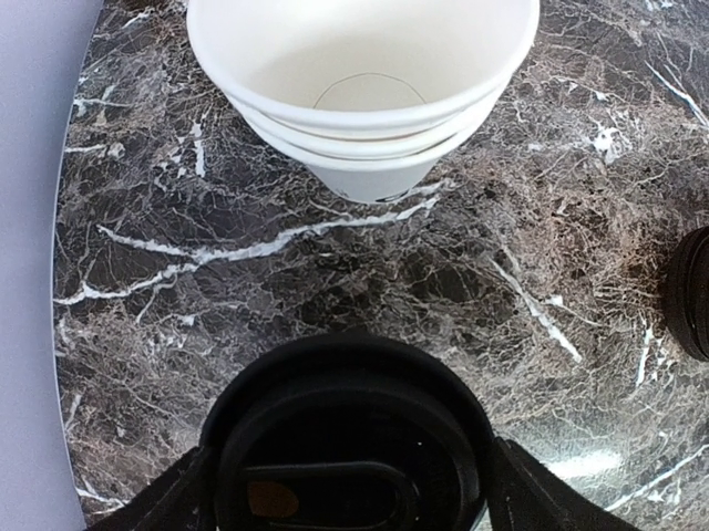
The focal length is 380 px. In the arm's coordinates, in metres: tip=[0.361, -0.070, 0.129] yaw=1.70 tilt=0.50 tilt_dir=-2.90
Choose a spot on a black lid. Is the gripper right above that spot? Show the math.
Black lid: pixel (349, 443)
Going straight down, the gripper lands at: (354, 468)
Error right in the picture ≈ -0.001 m
Error up in the picture ≈ 0.008 m
Picture right, in the arm's axes = (cos(yaw), sin(yaw)) = (cos(1.70), sin(1.70)) = (-0.129, 0.992)
Picture up, in the arm's axes = (-sin(yaw), cos(yaw)) = (-0.992, -0.129)
Move = error right × picture right + error up × picture up = -0.001 × (-0.129, 0.992) + 0.008 × (-0.992, -0.129) = (-0.008, -0.002) m
Target = tip + move = (0.361, -0.070) + (-0.008, -0.002) = (0.353, -0.072) m
Distance to move = √((-0.008)² + (-0.002)²) = 0.008 m
Lined up (within 0.02 m)? 0.008 < 0.02, so yes
